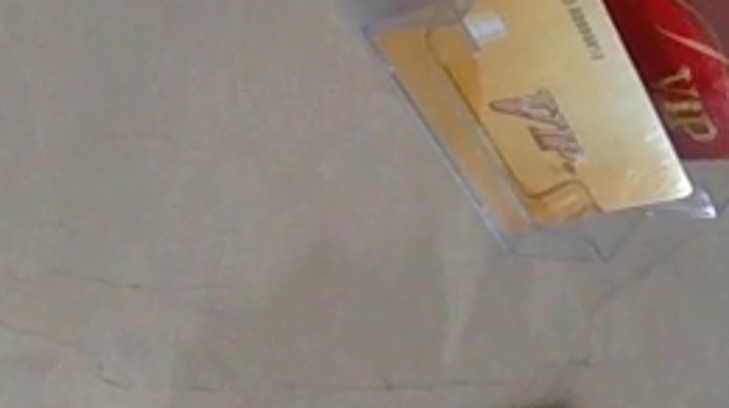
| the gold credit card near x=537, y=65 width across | 5.4 centimeters |
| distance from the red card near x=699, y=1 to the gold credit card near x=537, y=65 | 4.1 centimeters |
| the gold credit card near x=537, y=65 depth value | 27.3 centimeters |
